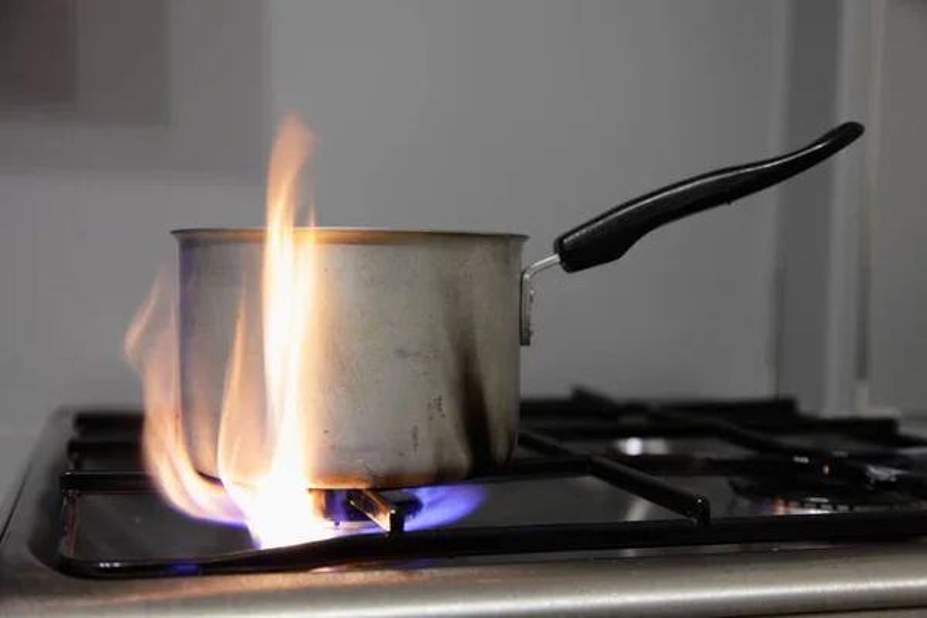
Depth reading at the pot rim located at <336, 234>, in metres? Reply in plain English.
Answer: 0.699 m, roughly.
Range to the orange flame located at <246, 394>, in metres? Reply in plain English.
Answer: The camera is 0.713 m from the orange flame located at <246, 394>.
From the camera's point of view, which is nearer: the surface at <95, 107> or the aluminium saucepan located at <416, 331>? Reply in plain English.
Answer: Closer: the aluminium saucepan located at <416, 331>
Estimate how far from the lens the black pot handle located at <672, 209> is. I need it in metres. Reply in plain English.
Answer: Depth: 0.790 m.
Can you tell me which is farther away, the surface at <319, 204> or the surface at <811, 473>? Reply in plain English.
Answer: My answer is the surface at <319, 204>.
What is the distance between the camera and the surface at <34, 155>, in metres? Reply in plain English.
Answer: Depth: 1.016 m.
Report the point-to-point distance between the aluminium saucepan located at <416, 331> and the black pot handle located at <672, 209>. I need it in metres. Reply in plain English.
Answer: ~0.155 m
